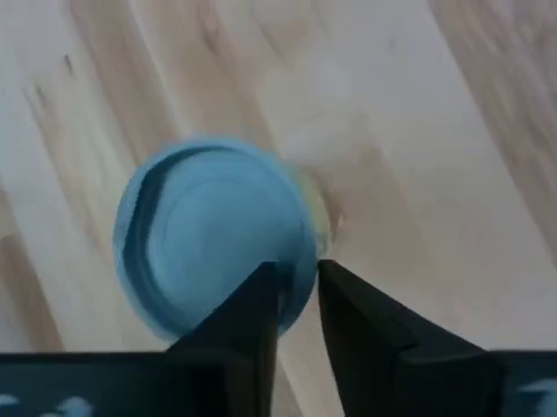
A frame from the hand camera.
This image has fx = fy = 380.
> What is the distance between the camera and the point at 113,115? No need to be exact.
Somewhere near 8 inches.
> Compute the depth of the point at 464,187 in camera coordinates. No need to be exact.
7 inches or so.
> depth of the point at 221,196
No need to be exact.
Looks like 4 inches.
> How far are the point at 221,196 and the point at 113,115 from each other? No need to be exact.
Just about 5 inches.
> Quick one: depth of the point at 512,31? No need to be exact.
The point at 512,31 sits about 6 inches away.
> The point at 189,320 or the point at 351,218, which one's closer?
The point at 189,320 is closer to the camera.
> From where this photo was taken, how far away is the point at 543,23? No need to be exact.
About 6 inches from the camera.
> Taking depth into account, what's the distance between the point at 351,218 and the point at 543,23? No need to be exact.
Roughly 4 inches.
